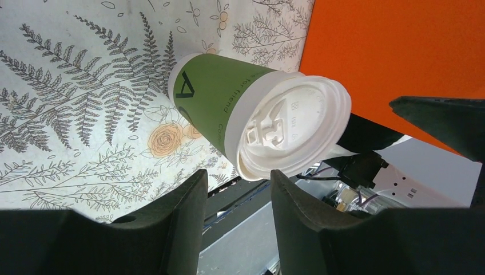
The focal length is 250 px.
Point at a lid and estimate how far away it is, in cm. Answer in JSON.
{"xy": [297, 124], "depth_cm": 18.7}
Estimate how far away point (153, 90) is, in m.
0.220
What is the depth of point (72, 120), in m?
0.183
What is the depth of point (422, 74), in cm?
26.9
